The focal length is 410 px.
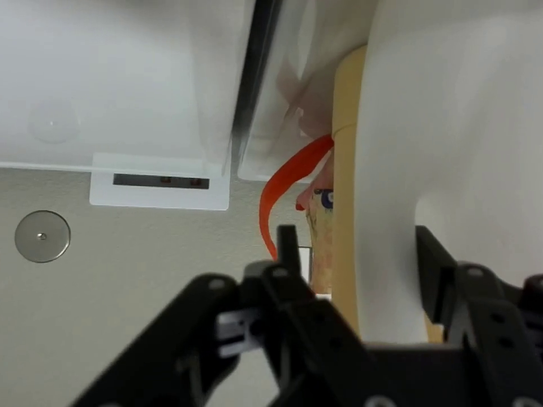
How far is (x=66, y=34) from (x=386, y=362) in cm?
26.3

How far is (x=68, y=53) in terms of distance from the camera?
11.07 inches

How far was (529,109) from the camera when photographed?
0.176m

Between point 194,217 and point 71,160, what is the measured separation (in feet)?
0.980

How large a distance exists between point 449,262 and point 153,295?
0.812 metres

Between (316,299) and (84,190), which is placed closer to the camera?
(316,299)

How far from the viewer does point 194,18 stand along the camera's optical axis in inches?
8.96

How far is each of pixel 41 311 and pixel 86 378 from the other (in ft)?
0.526

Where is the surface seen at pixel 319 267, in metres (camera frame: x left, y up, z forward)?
(-0.043, -0.057, 0.368)

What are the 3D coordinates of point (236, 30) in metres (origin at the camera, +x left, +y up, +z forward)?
(0.020, 0.099, 0.238)

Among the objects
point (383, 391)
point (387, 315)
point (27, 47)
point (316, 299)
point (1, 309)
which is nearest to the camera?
point (383, 391)

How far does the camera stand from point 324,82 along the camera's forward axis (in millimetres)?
306

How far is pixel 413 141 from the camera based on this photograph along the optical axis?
0.540 feet

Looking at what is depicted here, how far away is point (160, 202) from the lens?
877 millimetres

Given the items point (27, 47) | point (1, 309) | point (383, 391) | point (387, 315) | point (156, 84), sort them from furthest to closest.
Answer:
point (1, 309) > point (156, 84) > point (27, 47) > point (387, 315) > point (383, 391)

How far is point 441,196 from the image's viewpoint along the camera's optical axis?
17.0 centimetres

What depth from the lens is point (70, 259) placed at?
84.1cm

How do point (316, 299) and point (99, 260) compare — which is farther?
point (99, 260)

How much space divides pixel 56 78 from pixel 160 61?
0.340 ft

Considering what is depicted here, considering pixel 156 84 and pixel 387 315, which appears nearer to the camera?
pixel 387 315

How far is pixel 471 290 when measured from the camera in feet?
0.374

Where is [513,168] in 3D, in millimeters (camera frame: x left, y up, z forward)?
(-103, 15, 176)

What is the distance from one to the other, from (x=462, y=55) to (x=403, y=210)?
0.223 feet
